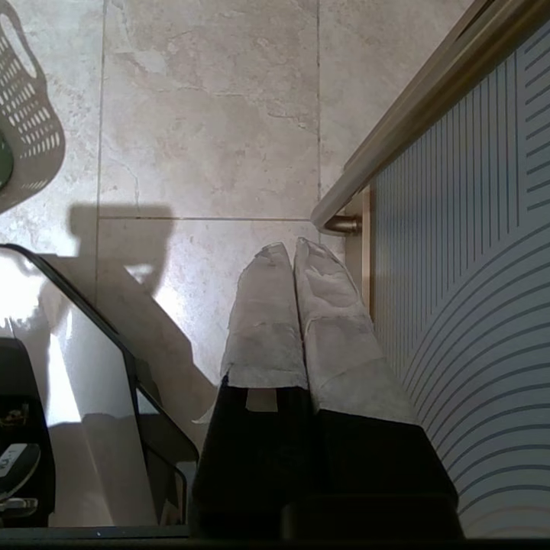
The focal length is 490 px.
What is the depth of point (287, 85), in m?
0.746
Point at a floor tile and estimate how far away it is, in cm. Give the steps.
Pixel: (209, 69)
Edges: (103, 109), (316, 109)
Size in the image = 316 - 103 = 213 px
Real size ≈ 32.1 cm
Distance = focal length × real size / size in the image = 490 × 32.1 / 213 = 73.8 cm
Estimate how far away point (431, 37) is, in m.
0.759
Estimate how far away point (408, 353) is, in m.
0.495
